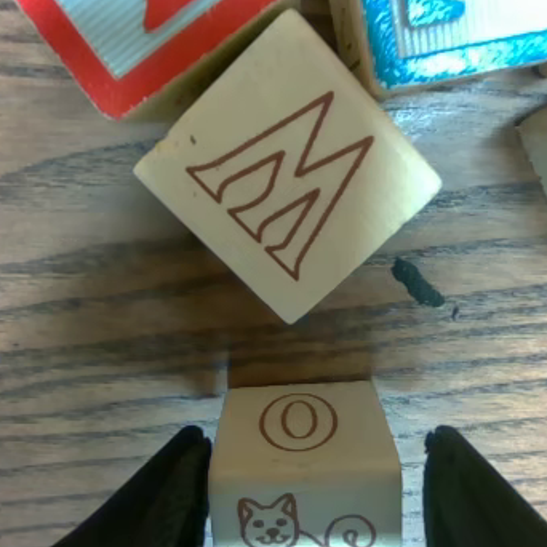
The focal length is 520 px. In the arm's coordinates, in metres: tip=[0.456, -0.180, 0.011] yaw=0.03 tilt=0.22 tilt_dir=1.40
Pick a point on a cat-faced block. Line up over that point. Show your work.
Cat-faced block: pixel (303, 467)
Spot straight below the gripper: (305, 455)
Error right in the image: about -0.001 m
Error up in the image: about 0.007 m (as if seen from straight overhead; perspective puts the point's pixel below the landing spot)
Image right, in the arm's axes = (cos(yaw), sin(yaw)) = (cos(0.03), sin(0.03)) = (1.000, 0.030)
Image up, in the arm's axes = (-sin(yaw), cos(yaw)) = (-0.030, 1.000)
Move = error right * image right + error up * image up = -0.001 * (1.000, 0.030) + 0.007 * (-0.030, 1.000) = (-0.001, 0.007) m
Target = tip + move = (0.456, -0.180) + (-0.001, 0.007) = (0.455, -0.173) m
Length of the move = sqrt((-0.001)^2 + 0.007^2) = 0.007 m
Already lined up (within 0.02 m)? 0.007 < 0.02, so yes
